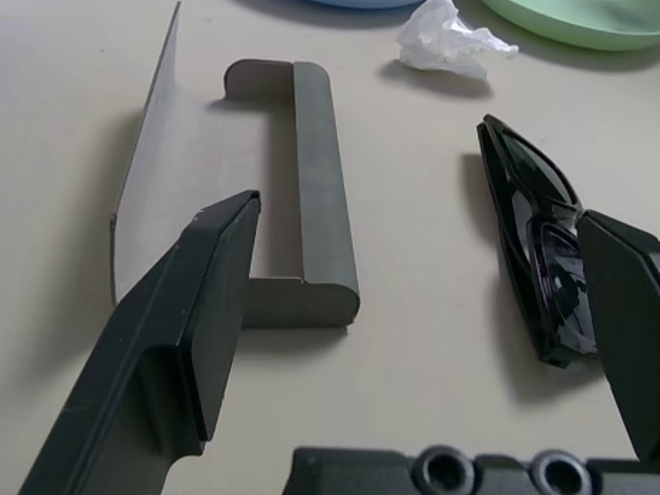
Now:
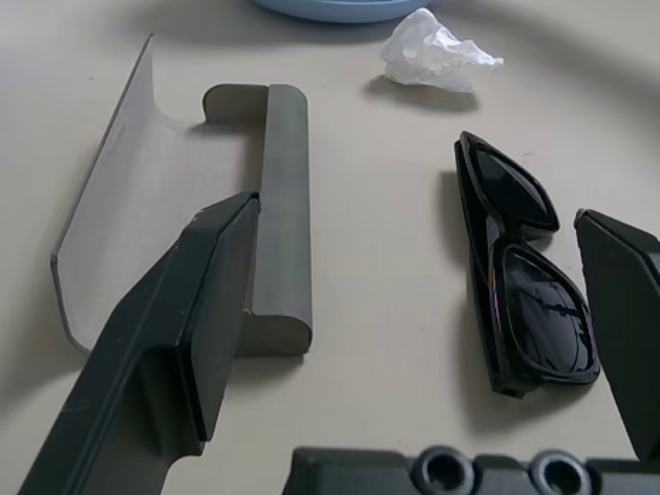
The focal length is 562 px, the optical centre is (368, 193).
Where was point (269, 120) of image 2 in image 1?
[297, 95]
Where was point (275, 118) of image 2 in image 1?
[303, 94]
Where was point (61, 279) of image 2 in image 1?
[116, 241]
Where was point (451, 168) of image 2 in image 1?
[474, 150]
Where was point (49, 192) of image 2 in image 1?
[70, 162]
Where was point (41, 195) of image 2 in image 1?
[63, 165]
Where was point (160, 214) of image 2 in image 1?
[188, 186]
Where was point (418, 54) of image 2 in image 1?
[435, 39]
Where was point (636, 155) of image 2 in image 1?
[644, 144]
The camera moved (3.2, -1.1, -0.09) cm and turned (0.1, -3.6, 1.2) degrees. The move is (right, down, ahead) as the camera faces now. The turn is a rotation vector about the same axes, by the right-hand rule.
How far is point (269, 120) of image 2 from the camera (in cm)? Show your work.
In image 1: (297, 95)
Lens distortion: small
Corrected for the turn = (297, 95) rotated by (-0.1, 3.6, -1.2) degrees = (331, 98)
Shift in x = 331 - 269 = 62 px
Pixels from centre = 331 - 368 = -37 px
Depth = (focal length * move right - pixels from centre * move ahead) / shift = (562 * 3.2 - (-37) * (-0.09)) / 62 = (1798.4 - 3.33) / 62 = 1795.07 / 62 = 29.0 cm
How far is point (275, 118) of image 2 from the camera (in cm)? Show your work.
In image 1: (303, 94)
Lens distortion: small
Corrected for the turn = (303, 94) rotated by (-0.1, 3.6, -1.2) degrees = (337, 97)
Shift in x = 337 - 275 = 62 px
Pixels from centre = 337 - 368 = -31 px
Depth = (focal length * move right - pixels from centre * move ahead) / shift = (562 * 3.2 - (-31) * (-0.09)) / 62 = (1798.4 - 2.79) / 62 = 1795.61 / 62 = 29.0 cm
